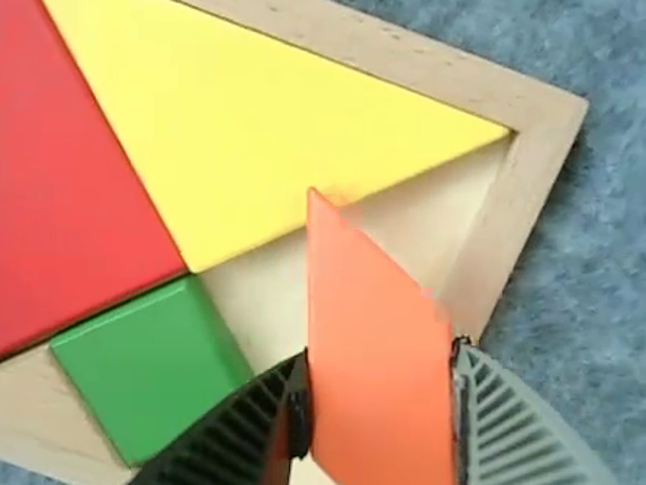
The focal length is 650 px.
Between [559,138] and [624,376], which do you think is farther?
[624,376]

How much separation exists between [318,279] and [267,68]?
4.0cm

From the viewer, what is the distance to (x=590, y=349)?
141mm

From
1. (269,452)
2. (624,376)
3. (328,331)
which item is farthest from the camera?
(624,376)

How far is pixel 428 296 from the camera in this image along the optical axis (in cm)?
11.5

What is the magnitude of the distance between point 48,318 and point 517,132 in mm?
105

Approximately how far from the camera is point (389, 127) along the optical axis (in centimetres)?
12.4

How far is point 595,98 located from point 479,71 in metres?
0.026

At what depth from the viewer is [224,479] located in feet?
0.304

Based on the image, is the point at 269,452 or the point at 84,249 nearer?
the point at 269,452

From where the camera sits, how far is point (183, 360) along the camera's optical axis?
5.66 inches

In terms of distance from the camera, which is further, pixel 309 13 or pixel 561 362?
pixel 561 362

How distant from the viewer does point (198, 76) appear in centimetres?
12.7

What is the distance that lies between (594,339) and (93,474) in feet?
0.396

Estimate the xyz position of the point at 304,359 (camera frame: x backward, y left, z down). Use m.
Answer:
(-0.125, 0.004, 0.022)

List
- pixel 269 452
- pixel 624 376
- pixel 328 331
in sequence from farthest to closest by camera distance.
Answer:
pixel 624 376 → pixel 328 331 → pixel 269 452

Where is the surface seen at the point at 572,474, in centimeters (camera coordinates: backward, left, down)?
(-8.7, -3.4, 3.2)

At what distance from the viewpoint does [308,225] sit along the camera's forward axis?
12.1cm

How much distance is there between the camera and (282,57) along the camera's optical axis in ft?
0.406

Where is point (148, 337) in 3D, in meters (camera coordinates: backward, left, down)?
(-0.143, 0.037, 0.021)

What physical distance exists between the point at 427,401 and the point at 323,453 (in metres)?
0.023

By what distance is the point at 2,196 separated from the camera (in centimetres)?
14.0
